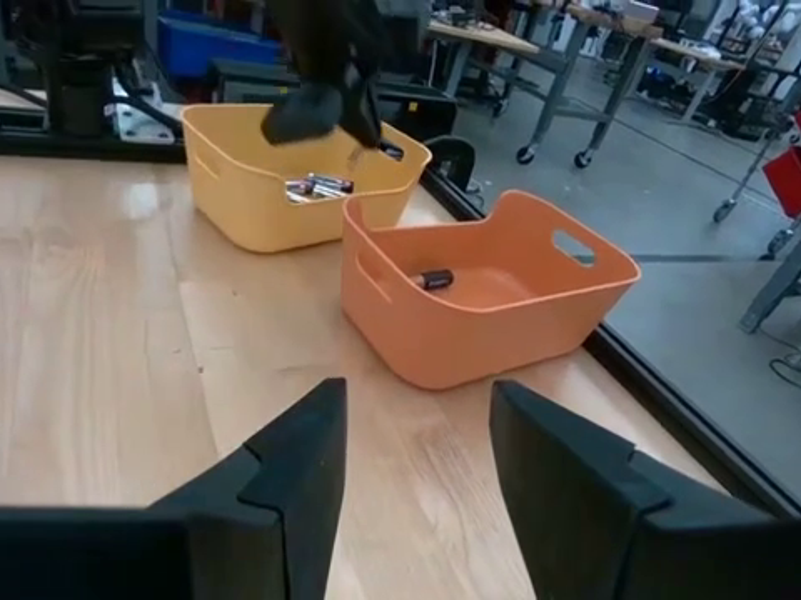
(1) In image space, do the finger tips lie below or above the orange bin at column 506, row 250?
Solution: The finger tips appear below the orange bin at column 506, row 250 in the shot.
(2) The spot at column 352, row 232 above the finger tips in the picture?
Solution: Yep.
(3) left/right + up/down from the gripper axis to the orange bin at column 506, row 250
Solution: The alignment correction needed for the orange bin at column 506, row 250 in the gripper frame is 10.8 cm right and 7.0 cm down.
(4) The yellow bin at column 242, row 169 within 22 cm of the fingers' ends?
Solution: nope
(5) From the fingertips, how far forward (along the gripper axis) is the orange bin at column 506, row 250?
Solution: For the fingertips to be even with the orange bin at column 506, row 250, the arm must advance 37.1 cm.
